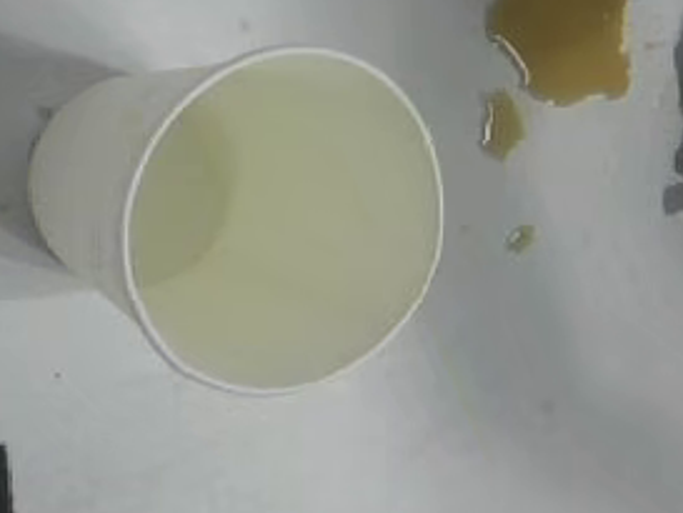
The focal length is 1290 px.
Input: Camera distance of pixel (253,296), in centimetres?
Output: It's 29.8cm away.
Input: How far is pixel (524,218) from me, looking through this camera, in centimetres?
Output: Approximately 38.7cm.
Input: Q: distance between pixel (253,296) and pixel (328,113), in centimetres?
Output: Estimated: 4.8cm.
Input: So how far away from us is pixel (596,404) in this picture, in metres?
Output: It's about 0.417m away.
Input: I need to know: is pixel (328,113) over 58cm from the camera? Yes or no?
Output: No
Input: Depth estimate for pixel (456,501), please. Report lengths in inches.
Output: Around 15.4in.
